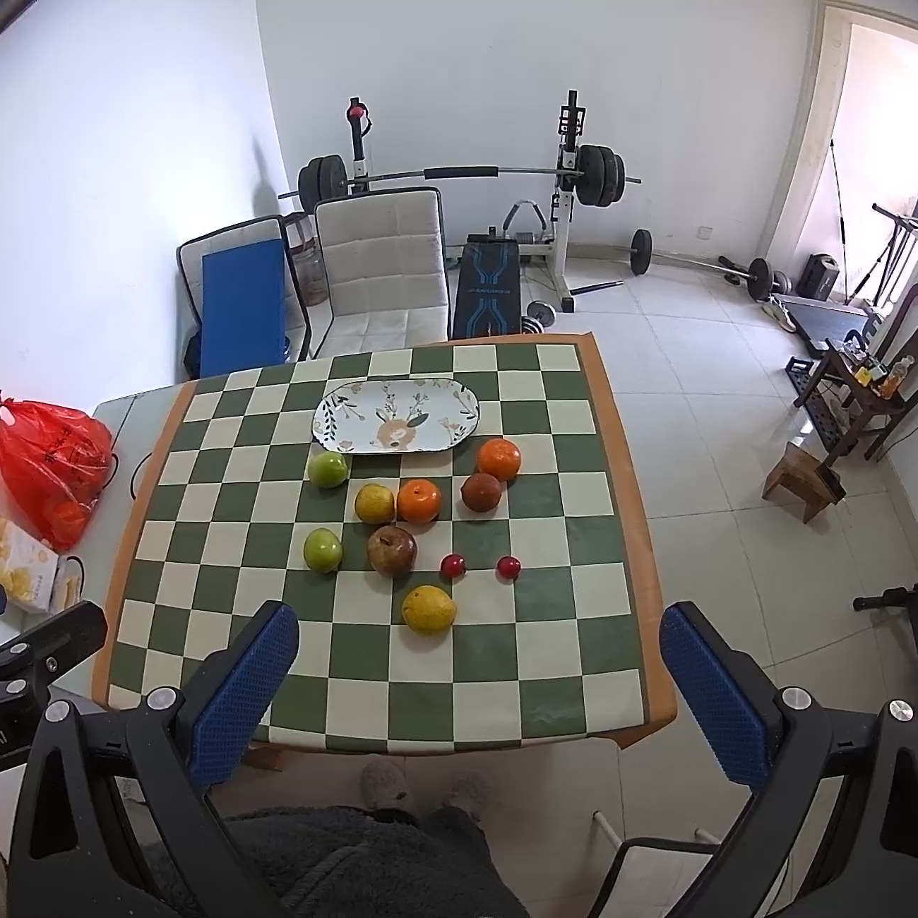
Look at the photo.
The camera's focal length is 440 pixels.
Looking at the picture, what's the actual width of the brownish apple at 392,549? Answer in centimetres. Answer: Somewhere near 6.5 centimetres.
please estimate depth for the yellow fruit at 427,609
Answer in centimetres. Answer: I'd say 49.7 centimetres.
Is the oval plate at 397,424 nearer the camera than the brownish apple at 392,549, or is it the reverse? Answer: The brownish apple.
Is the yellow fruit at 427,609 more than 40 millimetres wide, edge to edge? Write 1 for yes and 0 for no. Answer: 1
